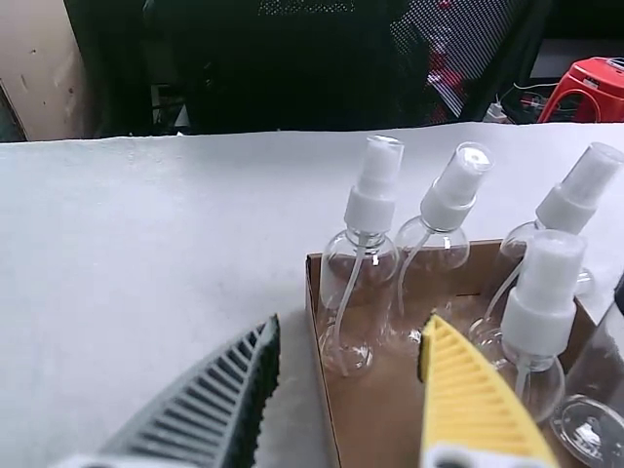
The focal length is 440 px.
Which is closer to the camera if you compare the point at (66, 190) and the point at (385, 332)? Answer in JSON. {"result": "point at (385, 332)"}
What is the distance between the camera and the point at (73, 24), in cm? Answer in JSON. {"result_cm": 125.0}
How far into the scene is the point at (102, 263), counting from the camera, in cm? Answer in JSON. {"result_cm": 35.8}
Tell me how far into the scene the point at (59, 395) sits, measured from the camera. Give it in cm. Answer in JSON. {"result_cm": 27.4}
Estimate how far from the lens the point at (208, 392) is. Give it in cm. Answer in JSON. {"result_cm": 9.2}
